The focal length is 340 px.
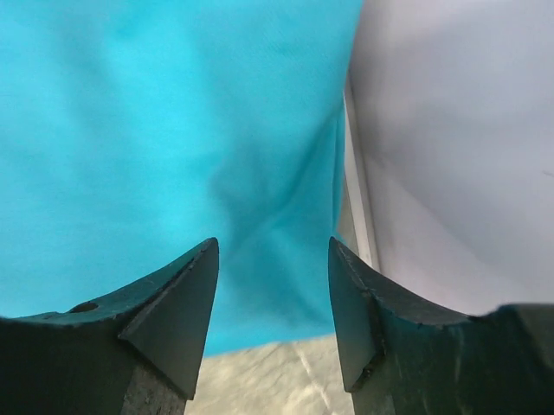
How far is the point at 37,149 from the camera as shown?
0.495 ft

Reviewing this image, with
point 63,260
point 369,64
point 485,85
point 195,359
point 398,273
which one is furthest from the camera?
point 398,273

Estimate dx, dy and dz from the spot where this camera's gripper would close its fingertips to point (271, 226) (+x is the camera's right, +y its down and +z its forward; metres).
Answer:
(-0.001, -0.007, 0.037)

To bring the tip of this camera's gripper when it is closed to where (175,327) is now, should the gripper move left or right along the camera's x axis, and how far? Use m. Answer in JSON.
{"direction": "left", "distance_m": 0.024}

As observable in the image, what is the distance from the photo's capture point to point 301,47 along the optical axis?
0.164m

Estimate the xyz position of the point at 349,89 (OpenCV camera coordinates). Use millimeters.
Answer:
(41, -73, 213)

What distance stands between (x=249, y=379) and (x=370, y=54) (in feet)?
0.718

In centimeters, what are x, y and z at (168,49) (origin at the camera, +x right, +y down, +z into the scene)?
(-5.4, -7.3, 15.7)

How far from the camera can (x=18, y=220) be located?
0.152m

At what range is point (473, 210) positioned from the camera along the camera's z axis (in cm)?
16.1

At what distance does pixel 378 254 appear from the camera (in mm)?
238

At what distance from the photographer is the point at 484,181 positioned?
15.0cm

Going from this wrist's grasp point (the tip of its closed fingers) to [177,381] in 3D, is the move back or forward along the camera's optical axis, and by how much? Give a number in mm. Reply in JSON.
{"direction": "back", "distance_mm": 54}

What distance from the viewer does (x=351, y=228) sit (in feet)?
0.723

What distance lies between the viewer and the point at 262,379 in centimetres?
22.8

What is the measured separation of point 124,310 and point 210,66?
12.6cm

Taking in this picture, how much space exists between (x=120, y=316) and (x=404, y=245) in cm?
18.2

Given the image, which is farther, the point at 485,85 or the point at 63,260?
the point at 63,260

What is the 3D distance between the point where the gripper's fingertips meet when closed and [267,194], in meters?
0.040

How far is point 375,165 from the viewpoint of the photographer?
21.4cm

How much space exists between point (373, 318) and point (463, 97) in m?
0.120

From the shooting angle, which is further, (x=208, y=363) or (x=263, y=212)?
(x=208, y=363)

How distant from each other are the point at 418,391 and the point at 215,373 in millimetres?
192

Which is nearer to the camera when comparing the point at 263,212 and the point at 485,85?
the point at 485,85

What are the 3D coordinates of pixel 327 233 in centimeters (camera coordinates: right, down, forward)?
(2.4, 1.5, 19.0)

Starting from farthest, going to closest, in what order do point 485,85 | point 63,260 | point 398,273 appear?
point 398,273
point 63,260
point 485,85

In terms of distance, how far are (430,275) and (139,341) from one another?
0.581ft
